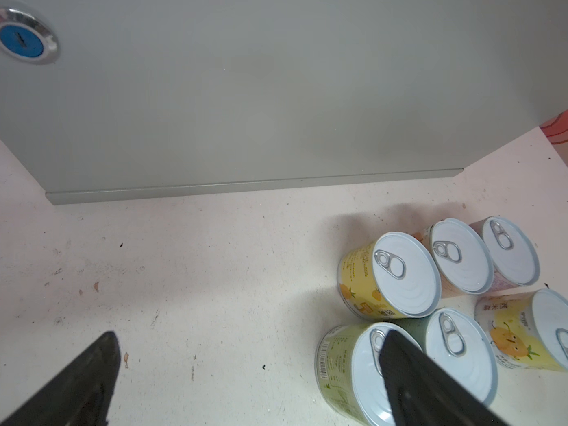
Is the round blue lock located at (18, 38) to the gripper's left or to its right?
Left.
What is the fingertip distance to the pink-labelled can located at (509, 245)?
0.369 m.
How far is the round blue lock located at (18, 38) beyond where the jaws currently end, along the gripper axis?
0.080 m.
Quick one: in the hand's frame, is the round blue lock located at (18, 38) up or down from the tool line, and how far?
0.091 m up.
